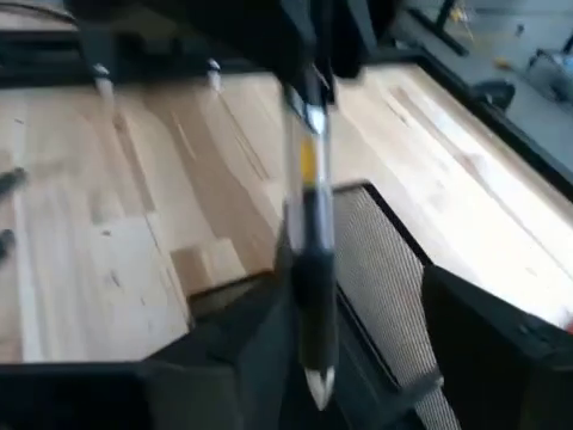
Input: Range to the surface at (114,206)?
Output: ~30.4 centimeters.
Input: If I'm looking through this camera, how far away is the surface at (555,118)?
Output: ~232.2 centimeters.
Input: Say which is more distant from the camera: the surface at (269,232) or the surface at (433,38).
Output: The surface at (433,38).
